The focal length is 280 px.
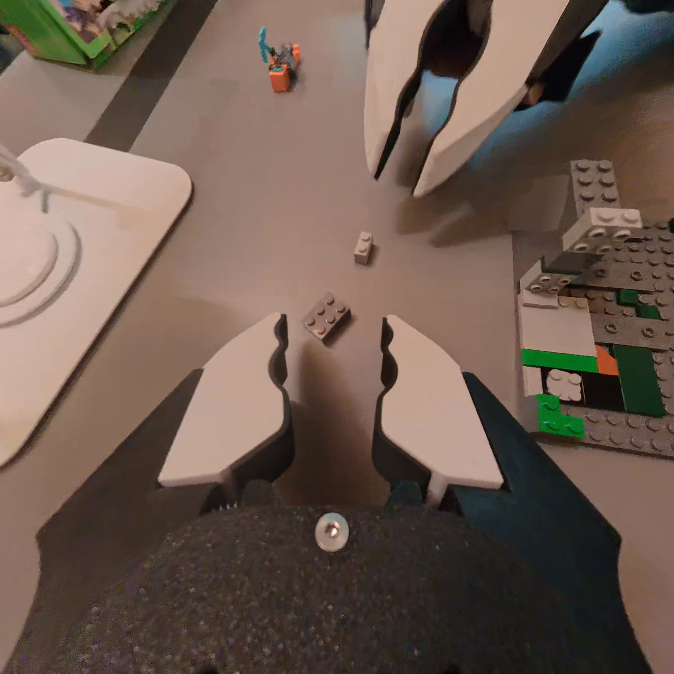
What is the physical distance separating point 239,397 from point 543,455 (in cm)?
7.9

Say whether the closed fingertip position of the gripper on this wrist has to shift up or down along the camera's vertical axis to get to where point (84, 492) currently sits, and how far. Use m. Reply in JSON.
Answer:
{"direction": "down", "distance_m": 0.041}

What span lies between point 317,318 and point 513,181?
6.22 inches

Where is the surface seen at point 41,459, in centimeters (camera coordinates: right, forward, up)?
(-16.0, 15.4, -6.6)

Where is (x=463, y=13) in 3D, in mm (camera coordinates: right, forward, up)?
(59, 133, 152)

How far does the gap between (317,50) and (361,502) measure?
351 millimetres

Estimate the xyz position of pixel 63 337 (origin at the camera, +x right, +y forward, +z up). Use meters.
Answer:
(-0.167, 0.173, 0.000)

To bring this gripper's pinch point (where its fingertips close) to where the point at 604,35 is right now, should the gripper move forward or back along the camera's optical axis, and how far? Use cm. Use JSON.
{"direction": "forward", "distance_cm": 7.6}

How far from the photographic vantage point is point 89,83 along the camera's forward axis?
265 mm

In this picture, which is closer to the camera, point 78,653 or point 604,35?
point 78,653

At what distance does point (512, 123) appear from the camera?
20.1cm

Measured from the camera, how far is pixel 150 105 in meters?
0.246

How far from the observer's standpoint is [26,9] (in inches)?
9.33

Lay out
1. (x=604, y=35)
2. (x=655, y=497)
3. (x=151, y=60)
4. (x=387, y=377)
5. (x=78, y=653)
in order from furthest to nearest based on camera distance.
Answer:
(x=151, y=60)
(x=604, y=35)
(x=655, y=497)
(x=387, y=377)
(x=78, y=653)

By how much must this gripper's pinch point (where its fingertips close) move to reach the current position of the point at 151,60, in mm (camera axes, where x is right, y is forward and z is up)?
(-175, 124, 253)

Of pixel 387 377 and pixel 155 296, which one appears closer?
pixel 387 377

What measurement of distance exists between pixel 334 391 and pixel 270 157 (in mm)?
182

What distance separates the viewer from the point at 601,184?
117 millimetres

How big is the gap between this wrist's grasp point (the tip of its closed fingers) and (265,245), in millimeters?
81

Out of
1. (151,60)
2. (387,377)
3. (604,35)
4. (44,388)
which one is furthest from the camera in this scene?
(151,60)

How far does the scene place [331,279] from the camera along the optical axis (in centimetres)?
17.4

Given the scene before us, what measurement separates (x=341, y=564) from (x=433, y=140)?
0.520 ft

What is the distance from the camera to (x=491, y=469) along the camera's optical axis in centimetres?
6.4

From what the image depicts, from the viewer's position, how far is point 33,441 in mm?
157

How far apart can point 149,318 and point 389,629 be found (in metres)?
0.193

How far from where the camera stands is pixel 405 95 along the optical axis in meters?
0.131
